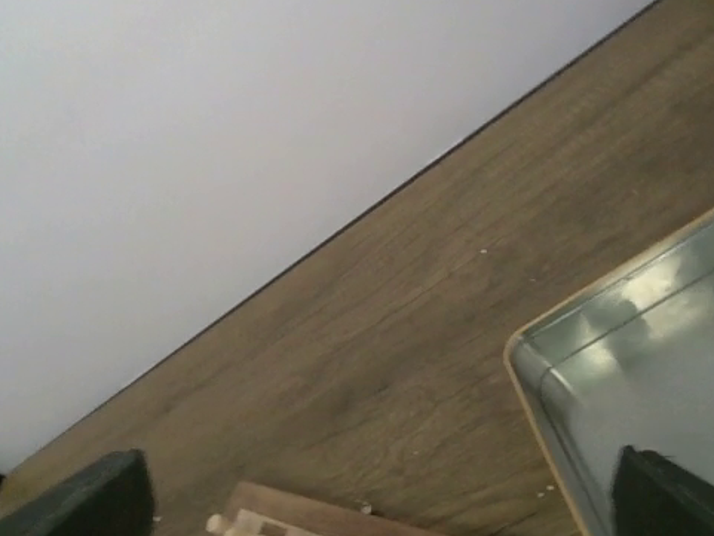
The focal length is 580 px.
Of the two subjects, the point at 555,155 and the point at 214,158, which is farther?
the point at 214,158

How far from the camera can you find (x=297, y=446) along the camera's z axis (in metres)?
0.524

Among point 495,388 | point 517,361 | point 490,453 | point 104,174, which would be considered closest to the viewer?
point 517,361

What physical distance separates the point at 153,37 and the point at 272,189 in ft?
0.662

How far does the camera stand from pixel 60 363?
80.2 cm

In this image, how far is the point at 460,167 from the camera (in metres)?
0.621

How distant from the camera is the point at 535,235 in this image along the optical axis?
0.493 meters

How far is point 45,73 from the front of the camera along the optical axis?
1.890 ft

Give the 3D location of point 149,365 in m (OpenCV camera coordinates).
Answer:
(-0.297, 0.140, 0.832)

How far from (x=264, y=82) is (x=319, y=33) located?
76 millimetres

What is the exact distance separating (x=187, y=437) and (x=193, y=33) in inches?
16.73

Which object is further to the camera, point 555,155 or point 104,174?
point 104,174

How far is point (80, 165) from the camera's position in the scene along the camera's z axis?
0.638m

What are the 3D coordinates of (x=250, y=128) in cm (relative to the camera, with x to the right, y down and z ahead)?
(-11.7, -15.3, 63.9)

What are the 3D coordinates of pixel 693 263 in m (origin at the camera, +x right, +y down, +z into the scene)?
(0.212, -0.003, 0.356)

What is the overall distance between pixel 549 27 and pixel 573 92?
92 mm

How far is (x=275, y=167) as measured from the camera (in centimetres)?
67.0

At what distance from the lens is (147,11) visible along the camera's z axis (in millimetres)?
556

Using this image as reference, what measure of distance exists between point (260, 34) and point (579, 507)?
505 millimetres

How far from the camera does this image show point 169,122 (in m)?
0.622

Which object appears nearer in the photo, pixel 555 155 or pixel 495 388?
pixel 495 388

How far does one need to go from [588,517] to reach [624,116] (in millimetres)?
359

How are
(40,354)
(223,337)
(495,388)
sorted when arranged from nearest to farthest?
(495,388) → (223,337) → (40,354)
